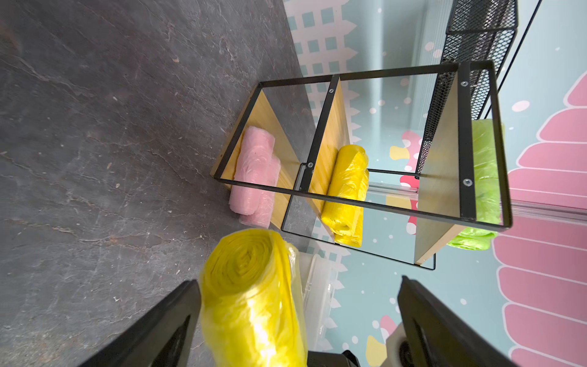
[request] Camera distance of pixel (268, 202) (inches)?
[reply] 15.6
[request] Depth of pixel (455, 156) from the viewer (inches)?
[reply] 9.1
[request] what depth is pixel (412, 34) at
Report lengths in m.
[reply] 0.472
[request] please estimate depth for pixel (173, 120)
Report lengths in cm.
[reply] 27.1
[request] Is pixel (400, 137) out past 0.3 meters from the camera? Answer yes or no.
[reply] Yes
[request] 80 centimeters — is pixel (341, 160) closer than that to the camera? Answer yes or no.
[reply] Yes
